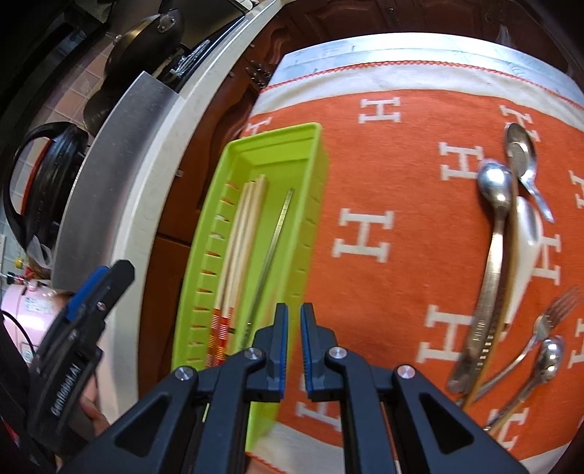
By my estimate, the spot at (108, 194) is twenty-two centimetres from the camera.
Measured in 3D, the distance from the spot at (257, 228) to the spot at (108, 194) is twenty-two centimetres.
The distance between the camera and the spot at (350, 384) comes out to six centimetres.
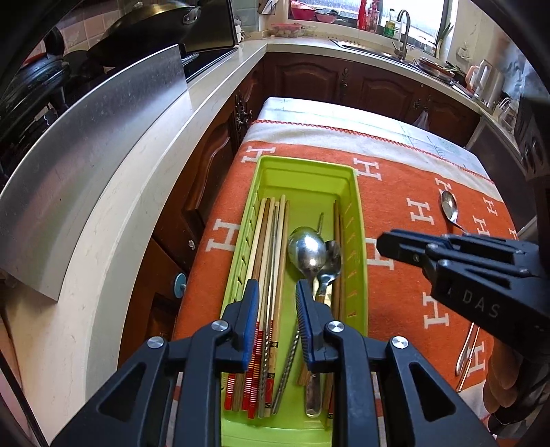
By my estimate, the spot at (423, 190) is twenty-nine centimetres from the camera.
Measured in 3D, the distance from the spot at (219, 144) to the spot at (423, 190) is thirty-nine centimetres.
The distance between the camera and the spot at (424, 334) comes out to eighteen centimetres.
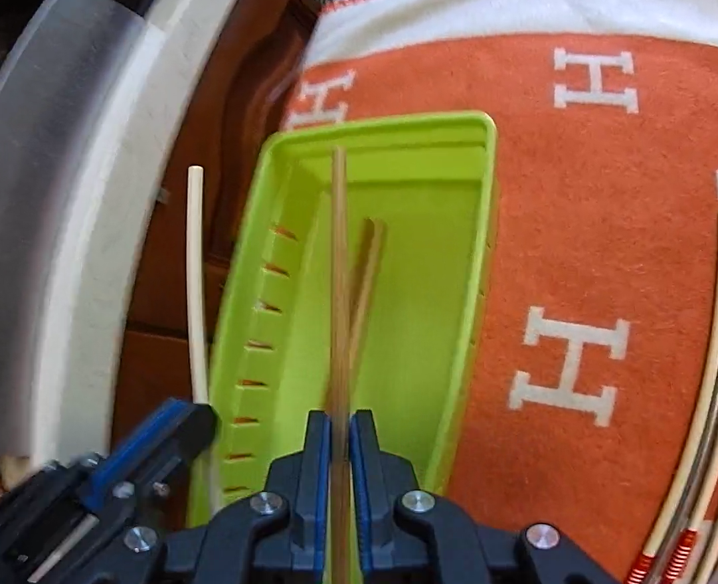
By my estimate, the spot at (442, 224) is nineteen centimetres from the camera.
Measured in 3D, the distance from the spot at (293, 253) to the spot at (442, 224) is eight centimetres.
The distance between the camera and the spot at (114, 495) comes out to ten centimetres.
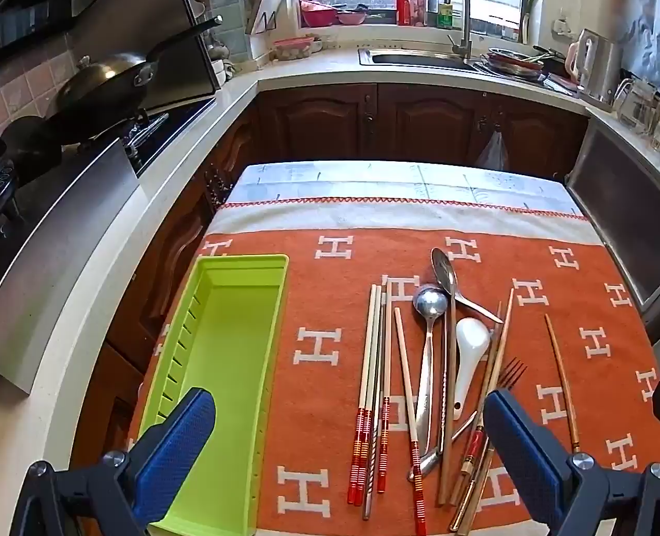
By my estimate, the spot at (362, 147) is ninety-seven centimetres from the camera.
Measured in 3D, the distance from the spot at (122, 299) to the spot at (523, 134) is one hundred fifteen centimetres.
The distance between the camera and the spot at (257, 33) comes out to eighty-nine centimetres.
